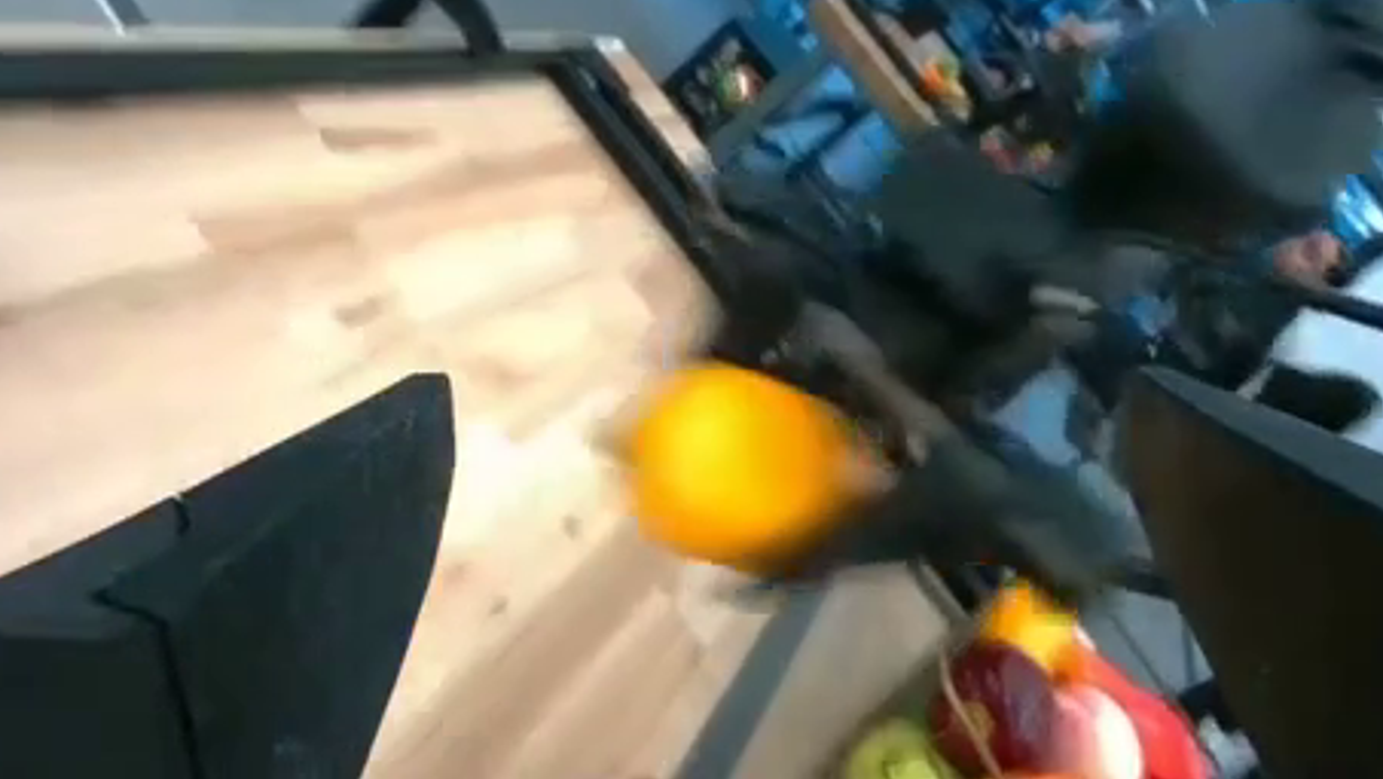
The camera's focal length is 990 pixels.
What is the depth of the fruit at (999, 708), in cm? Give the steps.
Real span ≈ 6.4 cm
Opposite edges: (932, 708), (1054, 708)
Apparent span = 1054 − 932 = 122 px
Distance from the camera = focal length × real span / apparent span = 990 × 6.4 / 122 = 51.9 cm
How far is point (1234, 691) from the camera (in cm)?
8.8
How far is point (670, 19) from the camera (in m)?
4.200
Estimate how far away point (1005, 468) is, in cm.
28.0
